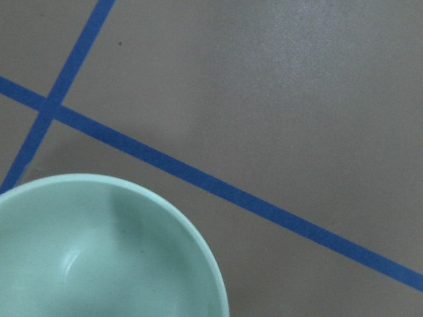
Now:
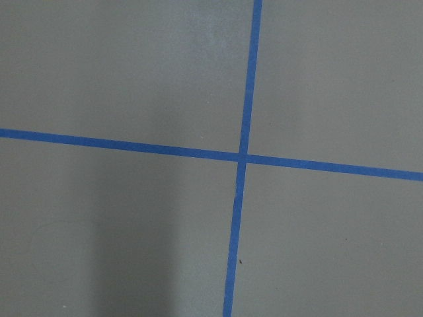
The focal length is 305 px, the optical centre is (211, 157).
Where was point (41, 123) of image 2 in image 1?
[301, 199]
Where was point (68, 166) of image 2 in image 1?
[323, 288]
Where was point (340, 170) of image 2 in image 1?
out of view
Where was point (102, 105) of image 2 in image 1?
[411, 204]
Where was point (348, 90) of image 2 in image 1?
out of view
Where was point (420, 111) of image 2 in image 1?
out of view
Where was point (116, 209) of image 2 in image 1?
out of view
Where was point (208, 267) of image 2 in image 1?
out of view
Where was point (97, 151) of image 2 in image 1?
[379, 279]
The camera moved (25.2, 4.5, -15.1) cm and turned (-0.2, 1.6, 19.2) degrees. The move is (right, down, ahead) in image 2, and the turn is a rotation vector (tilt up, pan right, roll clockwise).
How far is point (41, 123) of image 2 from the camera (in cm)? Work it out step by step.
In image 1: (301, 199)
Lens distortion: small
With the camera's turn undone = (301, 199) rotated by (0.2, -1.6, -19.2) degrees = (300, 167)
Parallax in x = 300 − 41 = 259 px
Pixels from centre = 300 − 211 = 89 px
Depth = (focal length × move right − pixels from centre × move ahead) / parallax = (305 × 25.2 − 89 × (-15.1)) / 259 = (7686 − (-1343.9)) / 259 = 9029.9 / 259 = 34.9 cm
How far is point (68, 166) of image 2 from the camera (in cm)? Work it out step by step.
In image 1: (323, 288)
Lens distortion: small
With the camera's turn undone = (323, 288) rotated by (0.2, -1.6, -19.2) degrees = (349, 243)
Parallax in x = 349 − 68 = 281 px
Pixels from centre = 349 − 211 = 138 px
Depth = (focal length × move right − pixels from centre × move ahead) / parallax = (305 × 25.2 − 138 × (-15.1)) / 281 = (7686 − (-2083.8)) / 281 = 9769.8 / 281 = 34.8 cm
